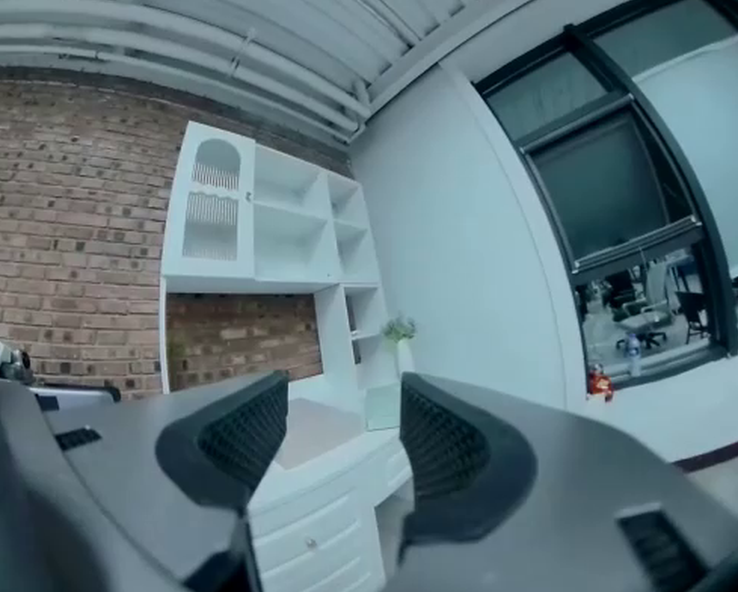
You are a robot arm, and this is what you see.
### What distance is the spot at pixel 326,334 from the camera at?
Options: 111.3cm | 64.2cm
111.3cm

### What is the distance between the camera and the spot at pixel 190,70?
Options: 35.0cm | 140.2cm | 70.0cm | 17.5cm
70.0cm

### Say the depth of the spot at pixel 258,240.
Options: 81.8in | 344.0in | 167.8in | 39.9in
39.9in

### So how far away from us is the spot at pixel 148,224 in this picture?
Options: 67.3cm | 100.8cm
67.3cm

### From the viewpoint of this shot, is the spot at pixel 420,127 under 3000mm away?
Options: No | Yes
Yes

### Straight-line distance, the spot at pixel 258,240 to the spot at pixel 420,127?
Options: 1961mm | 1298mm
1298mm

